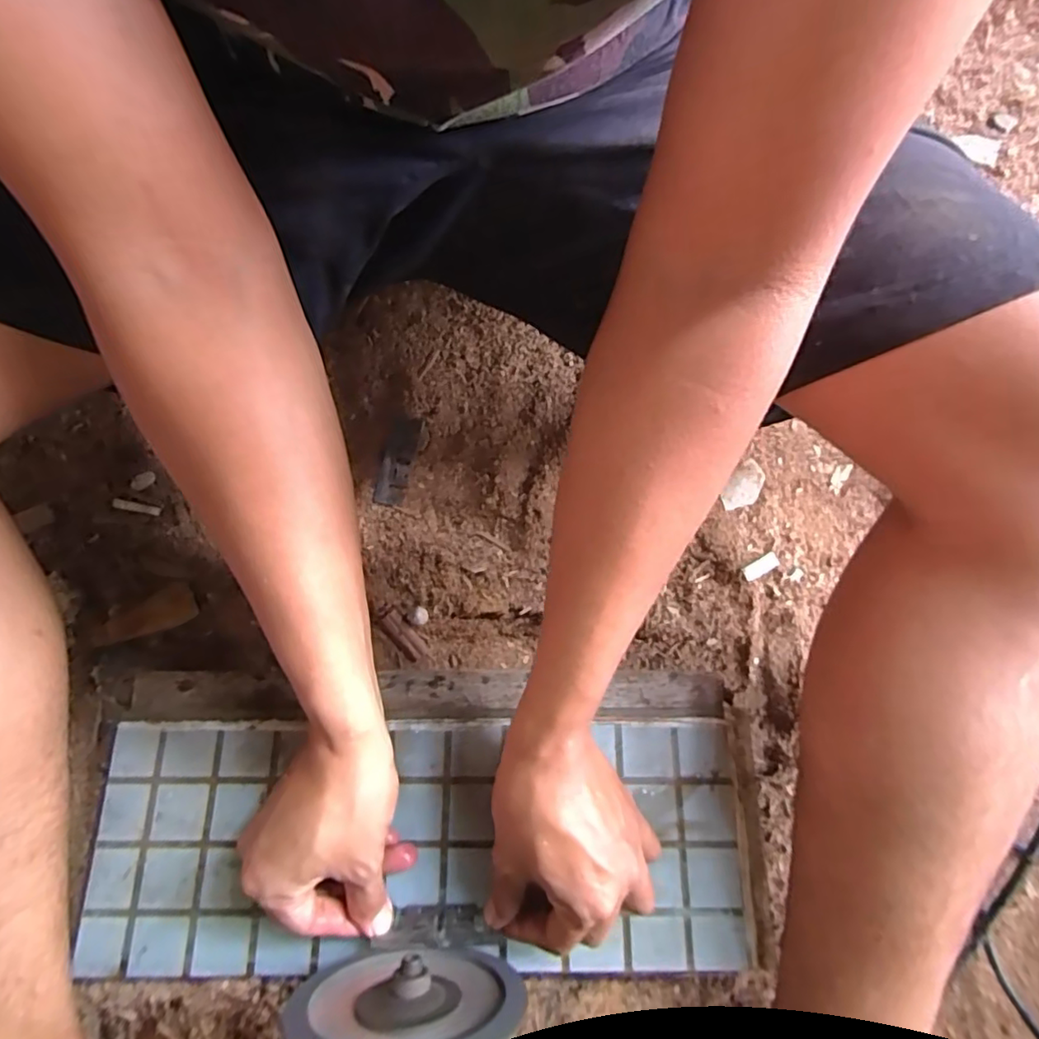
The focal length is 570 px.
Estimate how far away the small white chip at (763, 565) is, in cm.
47.4
